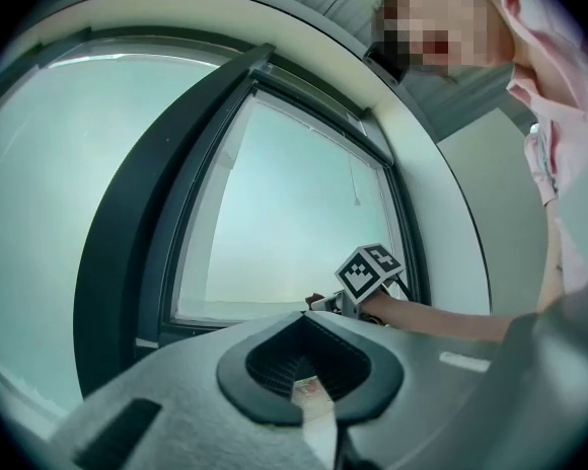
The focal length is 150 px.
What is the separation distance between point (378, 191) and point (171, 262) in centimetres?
90.9

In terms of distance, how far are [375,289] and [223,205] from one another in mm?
346

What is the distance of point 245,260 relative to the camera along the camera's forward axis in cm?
31.8

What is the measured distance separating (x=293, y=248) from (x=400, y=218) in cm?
58.5

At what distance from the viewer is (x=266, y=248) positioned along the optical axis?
1.149 ft

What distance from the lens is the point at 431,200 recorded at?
1.890 feet

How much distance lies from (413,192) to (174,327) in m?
1.011

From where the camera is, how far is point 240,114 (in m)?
0.448

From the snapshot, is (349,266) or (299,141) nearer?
(349,266)

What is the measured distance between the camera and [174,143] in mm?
205

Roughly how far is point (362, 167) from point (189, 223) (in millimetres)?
850

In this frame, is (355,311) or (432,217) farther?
(432,217)

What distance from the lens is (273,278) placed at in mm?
333

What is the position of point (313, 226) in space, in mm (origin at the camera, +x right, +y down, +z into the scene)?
(57, -25, 442)

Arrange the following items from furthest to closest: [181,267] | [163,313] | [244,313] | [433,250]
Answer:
[433,250] > [244,313] > [181,267] > [163,313]

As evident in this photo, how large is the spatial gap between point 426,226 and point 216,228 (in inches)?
32.79

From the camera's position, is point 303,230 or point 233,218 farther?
point 303,230

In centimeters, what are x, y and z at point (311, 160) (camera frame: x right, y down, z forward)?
(6.7, -28.7, 55.5)

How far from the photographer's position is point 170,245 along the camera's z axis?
188 mm

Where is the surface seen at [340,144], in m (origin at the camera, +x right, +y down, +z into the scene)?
(0.218, -0.436, 0.658)

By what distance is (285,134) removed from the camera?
1.769ft

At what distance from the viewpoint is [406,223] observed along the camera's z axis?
621 mm

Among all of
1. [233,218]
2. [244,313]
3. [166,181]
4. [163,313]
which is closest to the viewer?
[163,313]
